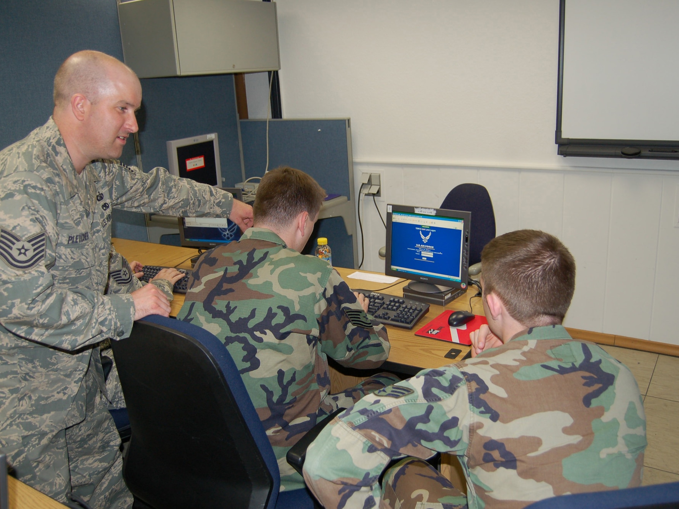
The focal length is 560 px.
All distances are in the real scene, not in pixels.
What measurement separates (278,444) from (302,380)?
17 centimetres

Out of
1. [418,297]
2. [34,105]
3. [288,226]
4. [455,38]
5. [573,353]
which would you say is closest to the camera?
[573,353]

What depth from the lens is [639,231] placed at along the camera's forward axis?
2968 millimetres

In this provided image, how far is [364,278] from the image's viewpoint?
240 cm

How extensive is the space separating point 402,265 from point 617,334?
5.48 ft

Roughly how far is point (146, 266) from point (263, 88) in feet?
6.34

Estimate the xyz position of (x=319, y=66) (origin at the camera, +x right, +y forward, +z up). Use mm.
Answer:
(-135, 3799, 1275)

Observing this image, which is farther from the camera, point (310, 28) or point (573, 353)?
point (310, 28)

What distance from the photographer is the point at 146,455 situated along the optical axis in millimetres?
1466

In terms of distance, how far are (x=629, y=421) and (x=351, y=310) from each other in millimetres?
764

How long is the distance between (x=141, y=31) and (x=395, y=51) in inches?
58.6

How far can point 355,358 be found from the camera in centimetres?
163

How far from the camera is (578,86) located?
296cm

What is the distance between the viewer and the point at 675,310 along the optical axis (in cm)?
298

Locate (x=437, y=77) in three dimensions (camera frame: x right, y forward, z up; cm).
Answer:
(59, 338, 107)

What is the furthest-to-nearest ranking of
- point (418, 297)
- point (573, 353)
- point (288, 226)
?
point (418, 297) > point (288, 226) > point (573, 353)

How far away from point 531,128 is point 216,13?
6.15 ft

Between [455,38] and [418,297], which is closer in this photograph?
[418,297]

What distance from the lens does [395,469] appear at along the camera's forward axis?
55.7 inches

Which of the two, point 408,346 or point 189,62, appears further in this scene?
point 189,62

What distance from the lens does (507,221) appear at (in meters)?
3.34

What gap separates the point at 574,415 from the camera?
94cm

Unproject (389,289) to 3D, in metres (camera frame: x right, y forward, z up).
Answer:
(0.20, 2.28, -0.14)
